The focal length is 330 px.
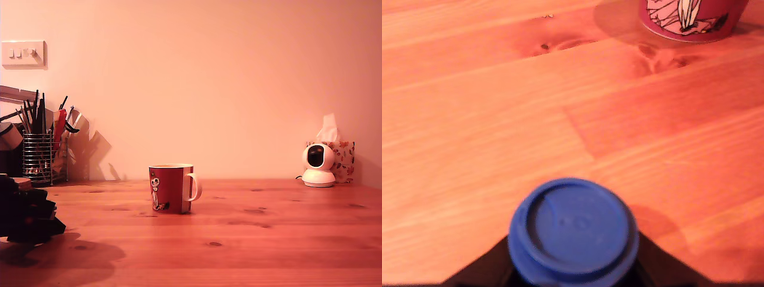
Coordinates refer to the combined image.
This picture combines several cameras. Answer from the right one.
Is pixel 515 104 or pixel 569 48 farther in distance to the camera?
pixel 569 48

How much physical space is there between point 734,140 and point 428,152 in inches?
6.01

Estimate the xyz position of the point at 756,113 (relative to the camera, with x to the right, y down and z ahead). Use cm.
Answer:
(9.9, -1.6, 18.4)

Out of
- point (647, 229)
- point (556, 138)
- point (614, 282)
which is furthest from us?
point (556, 138)

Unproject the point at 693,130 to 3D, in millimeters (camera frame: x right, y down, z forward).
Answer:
(63, -7, 174)

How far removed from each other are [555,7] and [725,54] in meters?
0.129

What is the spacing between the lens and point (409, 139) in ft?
0.540

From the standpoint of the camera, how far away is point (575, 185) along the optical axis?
0.310ft

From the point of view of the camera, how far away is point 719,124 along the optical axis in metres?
0.177

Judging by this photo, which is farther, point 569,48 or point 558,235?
point 569,48

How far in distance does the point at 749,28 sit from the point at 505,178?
0.678 ft

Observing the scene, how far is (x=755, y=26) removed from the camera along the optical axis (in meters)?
0.244

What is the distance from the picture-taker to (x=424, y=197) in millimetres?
143

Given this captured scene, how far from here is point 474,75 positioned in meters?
0.200

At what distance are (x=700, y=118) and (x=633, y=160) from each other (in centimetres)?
4.9

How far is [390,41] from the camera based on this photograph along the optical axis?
223mm

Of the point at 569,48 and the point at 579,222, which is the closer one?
the point at 579,222

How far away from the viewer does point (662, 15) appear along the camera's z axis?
22.3 cm

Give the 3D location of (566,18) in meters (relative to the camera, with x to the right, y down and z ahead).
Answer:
(-0.005, -0.094, 0.248)

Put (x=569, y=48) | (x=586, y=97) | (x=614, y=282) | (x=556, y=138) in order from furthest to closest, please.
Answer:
1. (x=569, y=48)
2. (x=586, y=97)
3. (x=556, y=138)
4. (x=614, y=282)

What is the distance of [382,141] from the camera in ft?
0.536

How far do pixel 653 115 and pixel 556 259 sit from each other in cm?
12.0

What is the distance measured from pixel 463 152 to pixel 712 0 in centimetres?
17.2
